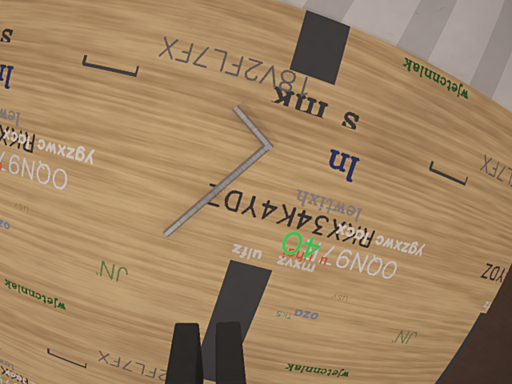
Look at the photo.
**Say which of the point at (78, 196) and the hex key is closer to the gripper's fingertips. Tell me briefly.**
the hex key

**How far am I from the point at (9, 146), measured at the fingertips? Answer in a sentence.**
I estimate 5.9 inches.

